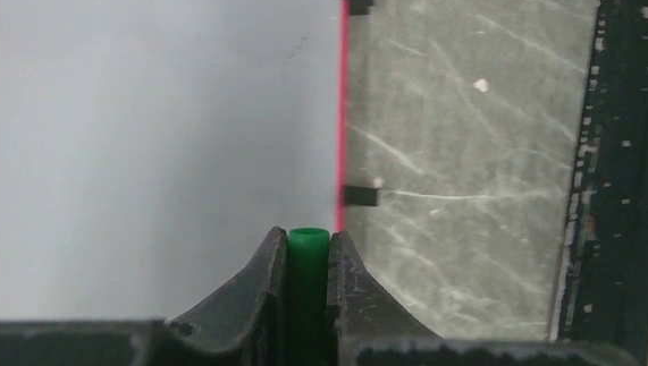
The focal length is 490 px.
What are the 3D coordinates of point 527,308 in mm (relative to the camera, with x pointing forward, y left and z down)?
(333, -140, 87)

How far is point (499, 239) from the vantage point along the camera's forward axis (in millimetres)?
344

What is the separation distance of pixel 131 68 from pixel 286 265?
18.9 centimetres

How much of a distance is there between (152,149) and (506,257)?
244 mm

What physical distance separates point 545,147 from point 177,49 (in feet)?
0.845

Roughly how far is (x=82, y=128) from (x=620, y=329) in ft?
1.128

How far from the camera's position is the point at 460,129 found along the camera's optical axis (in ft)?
1.195

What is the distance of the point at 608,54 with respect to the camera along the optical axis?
0.350 meters

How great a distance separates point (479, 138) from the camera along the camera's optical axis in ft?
1.181

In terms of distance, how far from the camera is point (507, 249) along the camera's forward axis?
0.342 meters

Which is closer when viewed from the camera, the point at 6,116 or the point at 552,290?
the point at 6,116

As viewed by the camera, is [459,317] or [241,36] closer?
[241,36]

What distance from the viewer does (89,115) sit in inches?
9.39

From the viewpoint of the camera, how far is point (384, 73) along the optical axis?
1.263 feet

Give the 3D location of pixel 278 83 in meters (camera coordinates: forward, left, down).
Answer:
(0.320, 0.029, -0.065)

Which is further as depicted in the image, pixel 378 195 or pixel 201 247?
pixel 378 195

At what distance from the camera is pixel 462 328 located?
1.113ft

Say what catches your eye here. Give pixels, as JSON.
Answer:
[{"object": "small green plastic cap", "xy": [308, 296]}]
